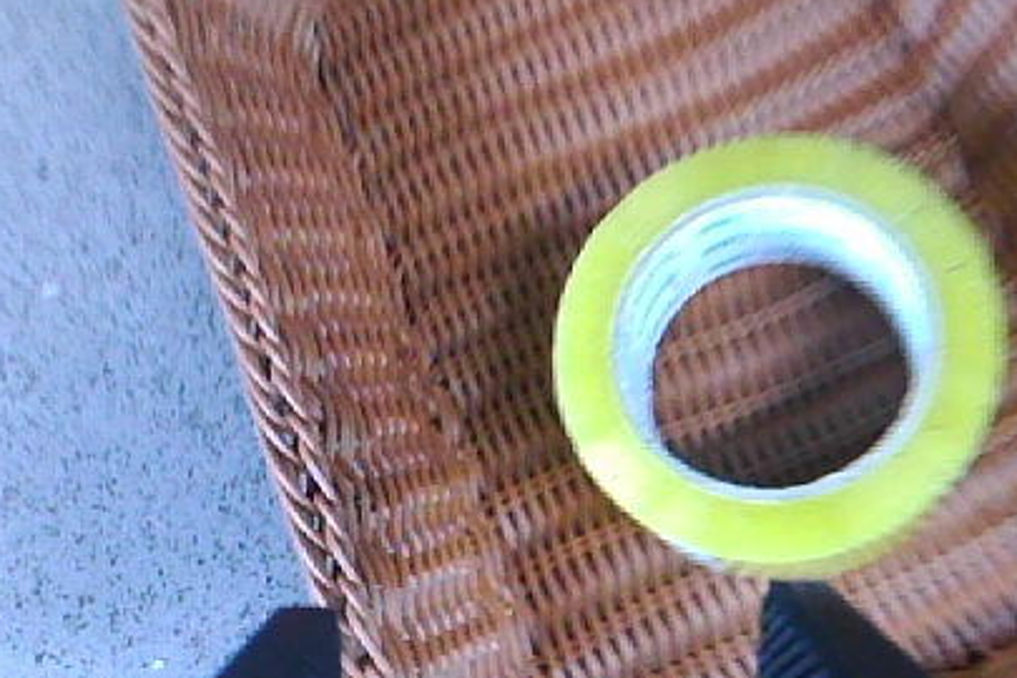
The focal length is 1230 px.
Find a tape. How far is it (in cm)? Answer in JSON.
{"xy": [784, 199], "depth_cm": 31.7}
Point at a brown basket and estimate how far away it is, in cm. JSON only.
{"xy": [425, 31], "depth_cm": 40.4}
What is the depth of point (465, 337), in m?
0.38
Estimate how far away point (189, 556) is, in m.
0.40
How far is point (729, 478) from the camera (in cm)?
35.5
